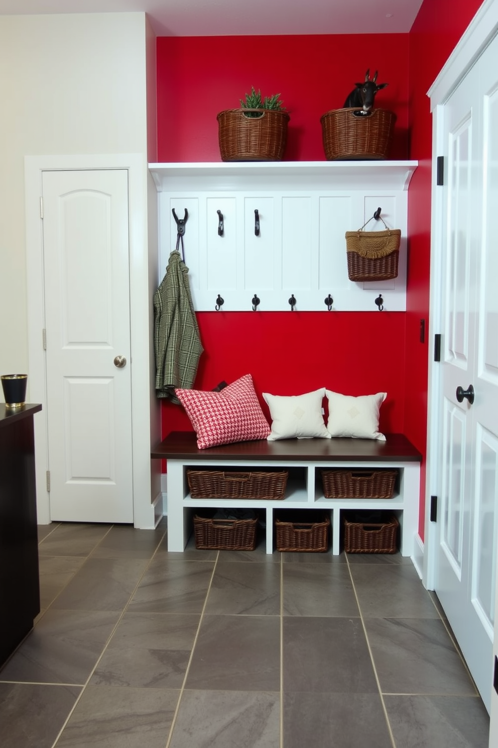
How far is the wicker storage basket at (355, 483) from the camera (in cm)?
306.4
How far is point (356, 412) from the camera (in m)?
3.309
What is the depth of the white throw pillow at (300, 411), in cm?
332.6
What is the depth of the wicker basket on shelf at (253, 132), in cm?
312.5
